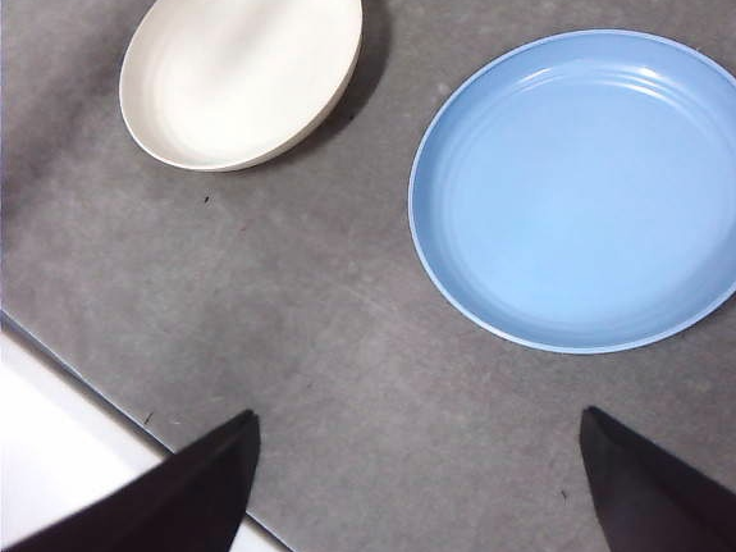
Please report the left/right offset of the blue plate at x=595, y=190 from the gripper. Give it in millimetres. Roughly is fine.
Right by 104 mm.

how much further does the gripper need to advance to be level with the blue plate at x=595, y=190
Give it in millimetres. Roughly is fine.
238 mm.

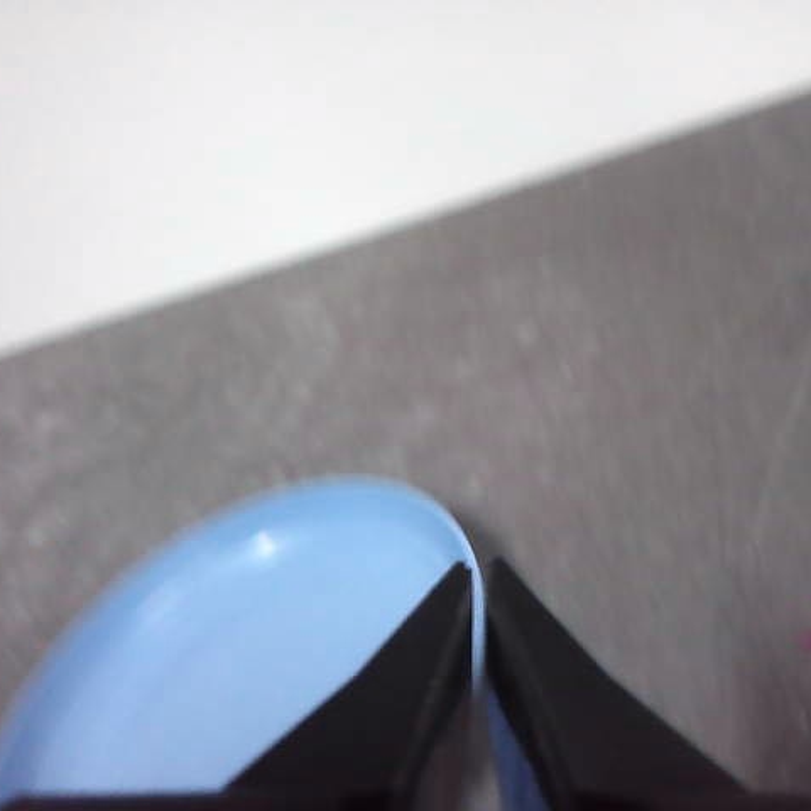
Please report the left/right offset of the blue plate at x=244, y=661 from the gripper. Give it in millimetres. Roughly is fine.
Left by 94 mm.

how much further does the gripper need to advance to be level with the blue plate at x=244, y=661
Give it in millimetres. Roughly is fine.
148 mm.

